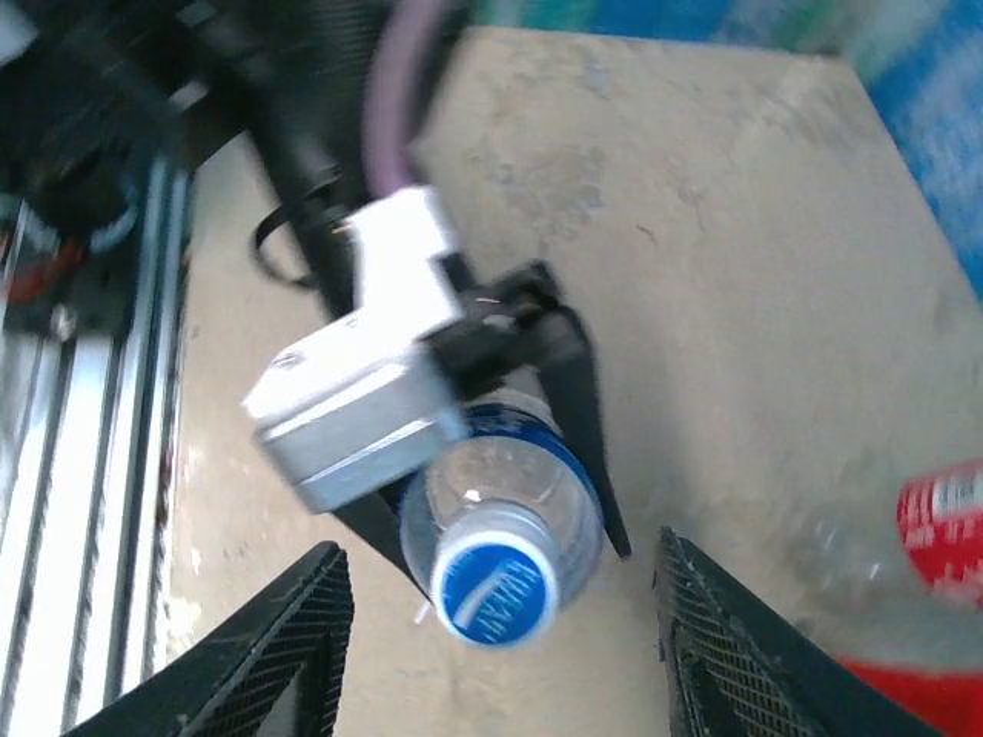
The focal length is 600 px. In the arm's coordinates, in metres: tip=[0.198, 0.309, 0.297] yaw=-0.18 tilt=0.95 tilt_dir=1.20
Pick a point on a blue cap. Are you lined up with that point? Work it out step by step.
Blue cap: at (492, 593)
Going straight down, the gripper lands at: (449, 593)
Gap right in the image ≈ 0.009 m
Gap up in the image ≈ 0.000 m
Image right, in the arm's axes = (cos(yaw), sin(yaw)) = (cos(-0.18), sin(-0.18)) = (0.984, -0.179)
Image up, in the arm's axes = (-sin(yaw), cos(yaw)) = (0.179, 0.984)
Move = gap right × image right + gap up × image up = 0.009 × (0.984, -0.179) + 0.000 × (0.179, 0.984) = (0.009, -0.002) m
New position = tip + move = (0.198, 0.309) + (0.009, -0.002) = (0.207, 0.307) m
Length of the move = √(0.009² + (-0.002)²) = 0.009 m
Lined up (within 0.02 m)? 0.009 < 0.02, so yes
